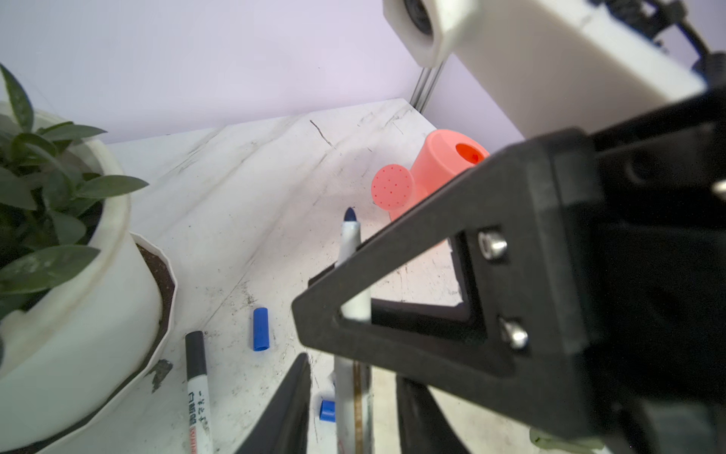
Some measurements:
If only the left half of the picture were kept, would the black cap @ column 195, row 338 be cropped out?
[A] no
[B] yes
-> A
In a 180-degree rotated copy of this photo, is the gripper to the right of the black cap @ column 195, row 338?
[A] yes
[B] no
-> B
